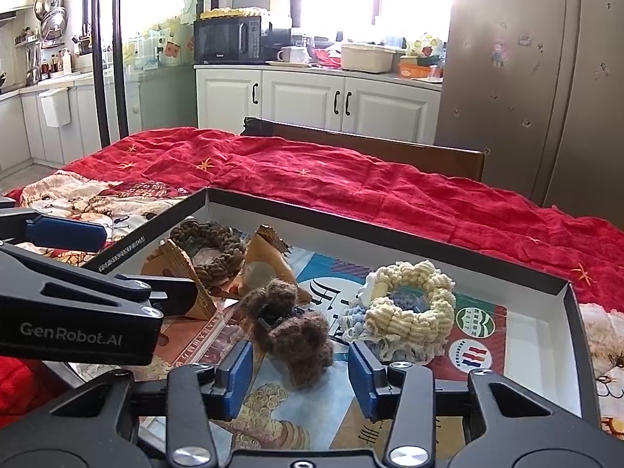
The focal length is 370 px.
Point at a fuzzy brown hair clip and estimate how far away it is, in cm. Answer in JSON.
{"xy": [291, 332], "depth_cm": 17.6}
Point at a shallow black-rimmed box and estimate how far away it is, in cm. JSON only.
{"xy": [548, 357], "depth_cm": 20.6}
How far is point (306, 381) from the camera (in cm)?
19.1
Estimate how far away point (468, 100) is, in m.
1.075
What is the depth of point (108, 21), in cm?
134.9
